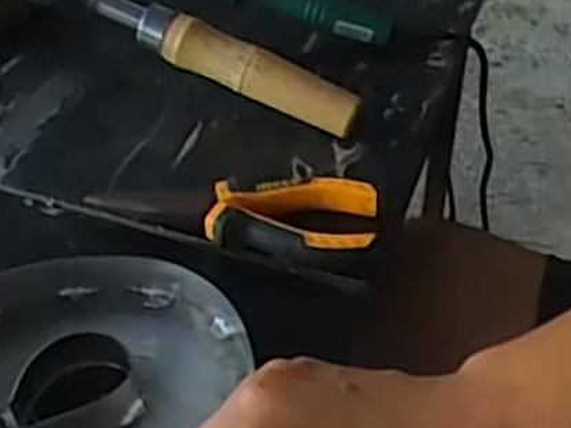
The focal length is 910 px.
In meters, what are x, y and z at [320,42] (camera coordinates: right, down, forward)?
(0.022, -0.111, 0.589)

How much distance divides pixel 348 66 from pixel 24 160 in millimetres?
207

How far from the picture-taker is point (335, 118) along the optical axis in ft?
1.753

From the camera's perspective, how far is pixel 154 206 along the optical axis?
48.8 centimetres

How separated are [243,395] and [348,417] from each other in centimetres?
3.6

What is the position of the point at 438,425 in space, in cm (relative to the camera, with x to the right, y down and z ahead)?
(5.1, 7.0, 30.6)

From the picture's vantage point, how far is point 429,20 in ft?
2.057

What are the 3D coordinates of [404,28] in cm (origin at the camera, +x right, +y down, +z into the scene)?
(8.1, -12.6, 61.1)

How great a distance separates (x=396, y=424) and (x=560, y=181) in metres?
1.133

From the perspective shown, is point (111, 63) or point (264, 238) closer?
point (264, 238)

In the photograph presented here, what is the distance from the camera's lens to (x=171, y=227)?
1.613 ft

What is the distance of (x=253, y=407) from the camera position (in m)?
0.306

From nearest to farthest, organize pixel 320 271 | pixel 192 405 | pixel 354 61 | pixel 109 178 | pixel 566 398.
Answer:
1. pixel 566 398
2. pixel 192 405
3. pixel 320 271
4. pixel 109 178
5. pixel 354 61

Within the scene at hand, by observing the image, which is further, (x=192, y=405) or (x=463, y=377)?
(x=192, y=405)

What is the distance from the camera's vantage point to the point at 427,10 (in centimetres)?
63.9

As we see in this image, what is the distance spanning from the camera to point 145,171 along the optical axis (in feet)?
1.751

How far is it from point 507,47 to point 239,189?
1229 mm

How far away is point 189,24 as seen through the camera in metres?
0.536

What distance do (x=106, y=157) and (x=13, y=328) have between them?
0.123m

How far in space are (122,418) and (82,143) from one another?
191 millimetres

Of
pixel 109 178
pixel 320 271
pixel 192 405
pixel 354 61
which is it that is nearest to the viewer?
pixel 192 405

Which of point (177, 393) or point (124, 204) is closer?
point (177, 393)

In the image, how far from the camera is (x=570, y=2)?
1.799m
